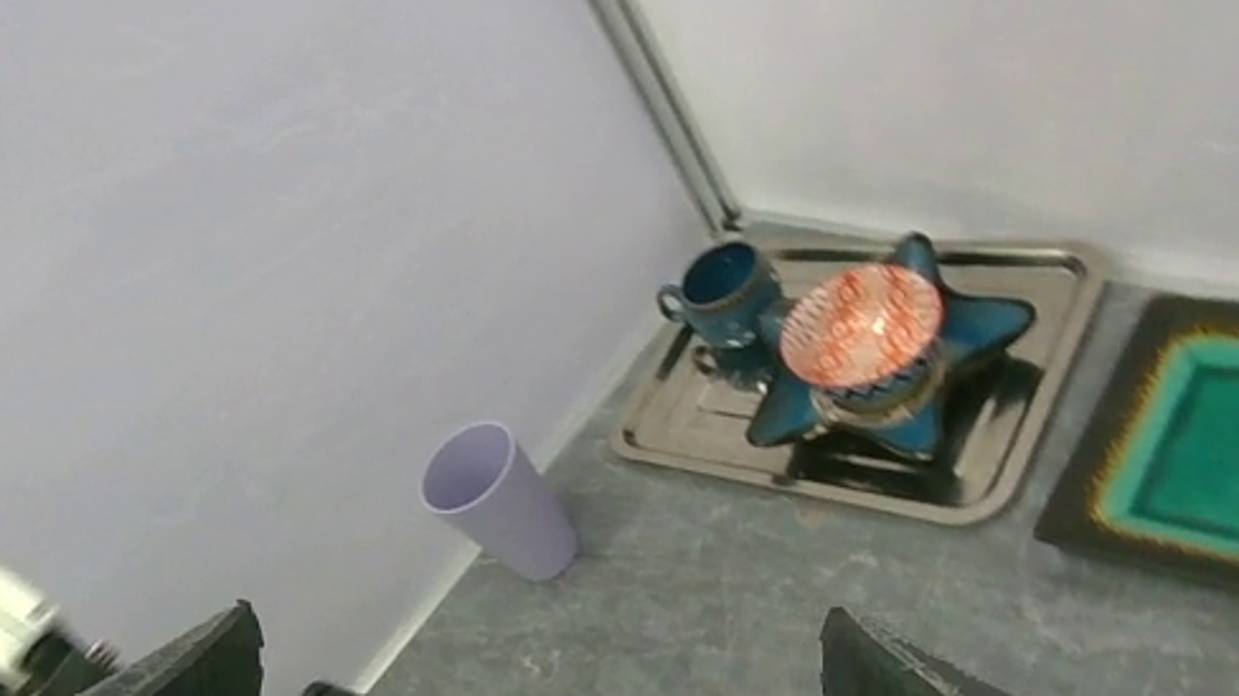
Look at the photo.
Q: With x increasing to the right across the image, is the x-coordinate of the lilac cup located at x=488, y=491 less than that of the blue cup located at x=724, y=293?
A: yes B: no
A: A
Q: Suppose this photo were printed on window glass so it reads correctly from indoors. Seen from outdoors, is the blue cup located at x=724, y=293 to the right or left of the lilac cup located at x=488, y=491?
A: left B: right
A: A
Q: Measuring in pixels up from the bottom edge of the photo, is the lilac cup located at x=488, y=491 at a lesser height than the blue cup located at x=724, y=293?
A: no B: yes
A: B
